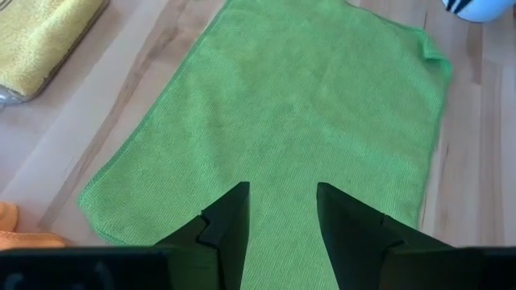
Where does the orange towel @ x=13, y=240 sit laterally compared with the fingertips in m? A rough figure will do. left: 0.20 m
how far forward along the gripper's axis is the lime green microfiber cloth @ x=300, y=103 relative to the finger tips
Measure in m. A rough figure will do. approximately 0.20 m
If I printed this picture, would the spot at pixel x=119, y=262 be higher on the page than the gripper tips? no
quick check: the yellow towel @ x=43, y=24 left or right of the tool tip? left
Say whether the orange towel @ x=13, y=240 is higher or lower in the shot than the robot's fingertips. lower
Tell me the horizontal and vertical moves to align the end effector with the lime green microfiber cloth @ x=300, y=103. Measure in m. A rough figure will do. right: 0.03 m and up: 0.00 m
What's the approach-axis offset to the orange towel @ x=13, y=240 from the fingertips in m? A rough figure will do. approximately 0.06 m
